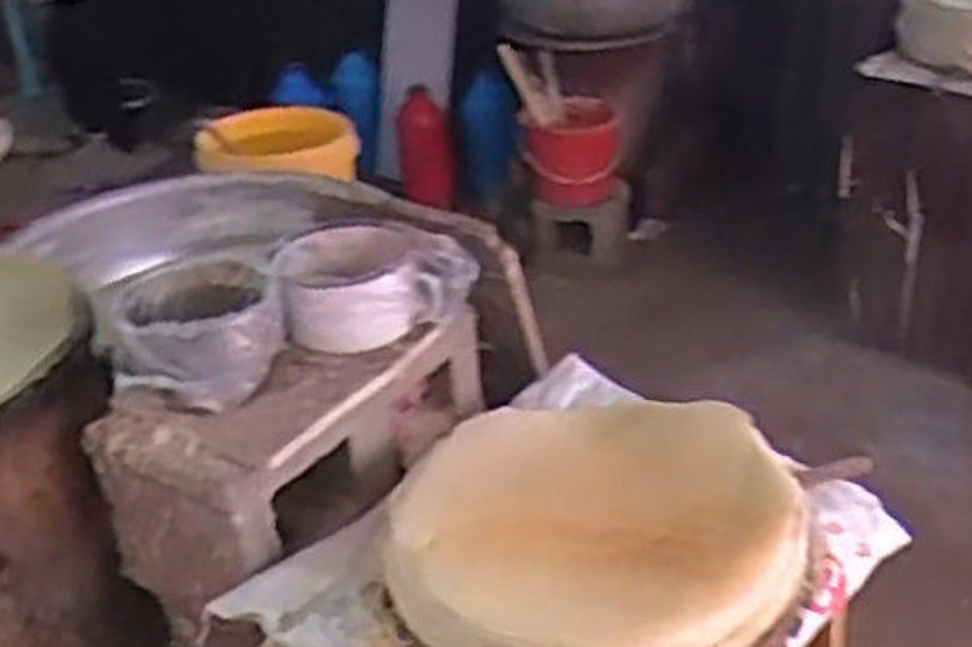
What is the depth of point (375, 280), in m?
1.16
